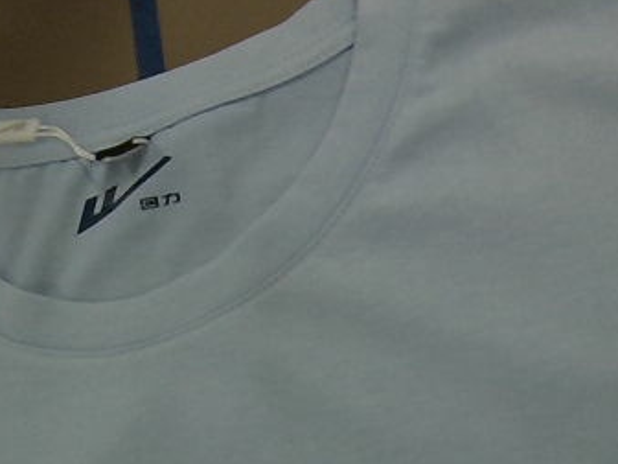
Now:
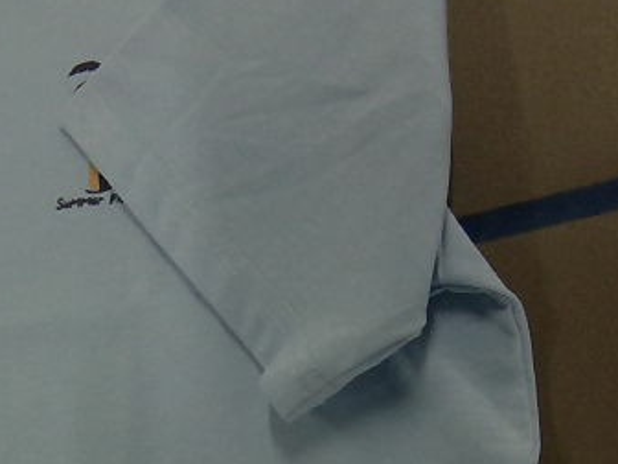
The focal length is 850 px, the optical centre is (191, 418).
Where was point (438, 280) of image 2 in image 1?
out of view
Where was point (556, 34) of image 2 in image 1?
out of view
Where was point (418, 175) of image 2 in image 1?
out of view
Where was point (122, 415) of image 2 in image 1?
out of view
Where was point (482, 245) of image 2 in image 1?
out of view
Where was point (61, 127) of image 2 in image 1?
out of view
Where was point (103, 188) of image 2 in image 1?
out of view
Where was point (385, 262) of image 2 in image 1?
out of view
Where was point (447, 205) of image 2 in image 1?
out of view
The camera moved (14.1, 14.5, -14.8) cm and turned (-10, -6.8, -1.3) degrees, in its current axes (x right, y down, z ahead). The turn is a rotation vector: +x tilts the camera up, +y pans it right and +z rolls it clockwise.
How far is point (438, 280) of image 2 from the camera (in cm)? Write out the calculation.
In image 1: out of view, so can't triangulate
Depth by eye ≈ 26.6 cm
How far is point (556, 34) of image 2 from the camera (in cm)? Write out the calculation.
In image 1: out of view, so can't triangulate
Depth by eye ≈ 27.0 cm
